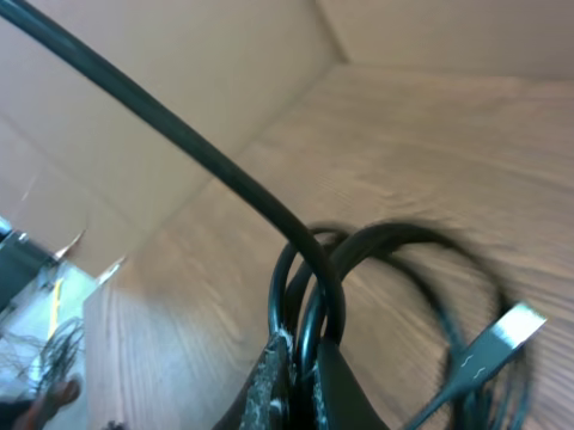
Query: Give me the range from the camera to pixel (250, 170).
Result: 0.839 metres
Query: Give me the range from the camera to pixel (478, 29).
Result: 0.546 metres
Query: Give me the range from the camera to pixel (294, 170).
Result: 0.733 metres
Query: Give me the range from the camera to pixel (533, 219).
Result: 0.390 metres
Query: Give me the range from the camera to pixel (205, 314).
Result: 0.605 metres
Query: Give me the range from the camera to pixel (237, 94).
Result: 0.884 metres
